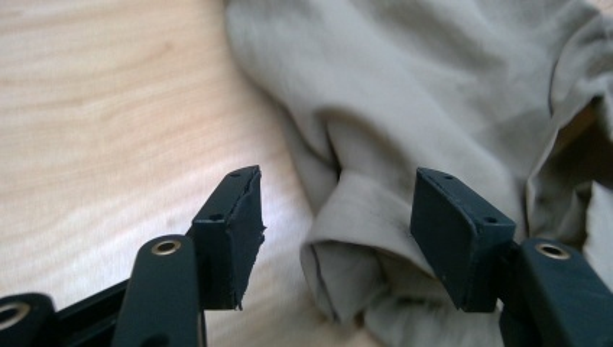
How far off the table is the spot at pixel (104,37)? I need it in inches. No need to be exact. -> 0 in.
